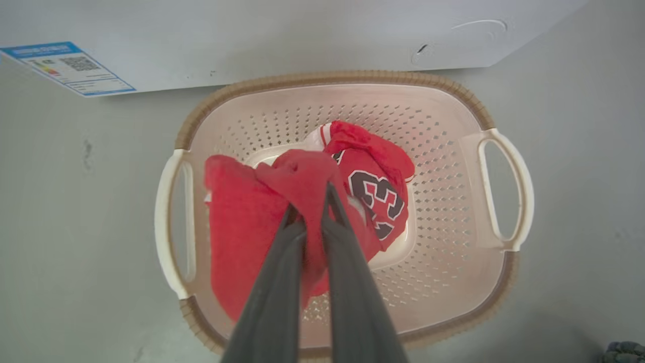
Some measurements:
what is distance of the spot at pixel (93, 133) to the camera
Measure in centimetres. Round it. Digits only.
36
Camera-to-spot at pixel (343, 147) range, in centimetres? Round it. Digits only.
31
Camera distance of the spot at pixel (432, 183), in centimetres? Round it. Digits only.
35
please estimate depth for the spot at pixel (433, 236)
Measure in centimetres. Round it. Digits only.
34
At what distance from the camera does the spot at pixel (123, 209) appear, in centimetres? Round it. Digits only.
35
Looking at this photo, what's the depth of the spot at pixel (367, 145), in centimetres? Round it. Digits only.
31
